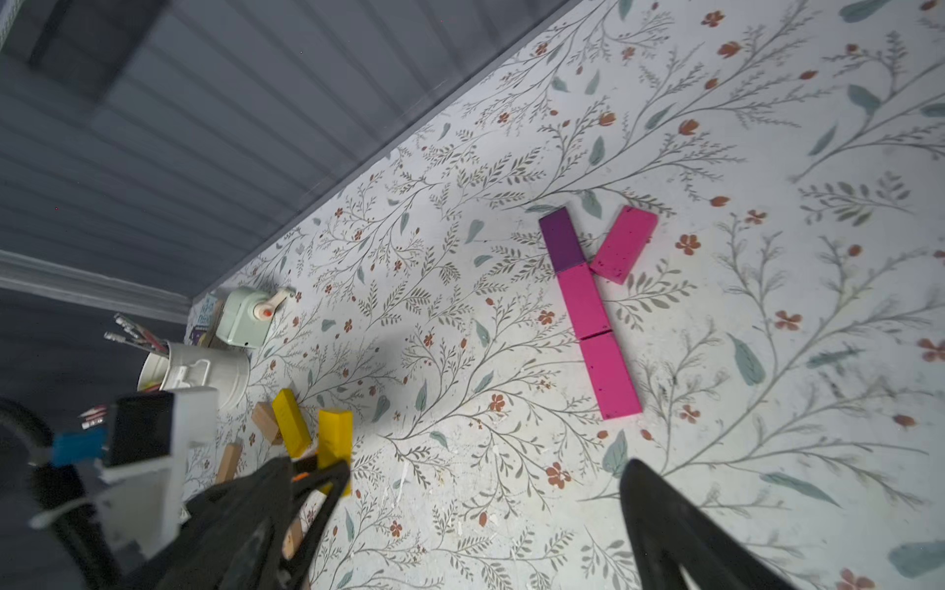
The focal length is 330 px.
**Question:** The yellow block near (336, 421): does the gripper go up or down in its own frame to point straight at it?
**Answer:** down

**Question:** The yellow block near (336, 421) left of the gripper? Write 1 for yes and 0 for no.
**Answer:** 1

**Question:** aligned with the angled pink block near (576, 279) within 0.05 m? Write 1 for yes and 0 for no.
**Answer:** 0

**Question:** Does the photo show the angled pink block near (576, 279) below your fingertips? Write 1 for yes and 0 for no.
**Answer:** 0

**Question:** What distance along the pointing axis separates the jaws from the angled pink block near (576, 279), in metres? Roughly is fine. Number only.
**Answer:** 0.21

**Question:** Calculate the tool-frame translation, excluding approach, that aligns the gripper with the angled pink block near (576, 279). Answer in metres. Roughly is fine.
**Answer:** right by 0.11, down by 0.04

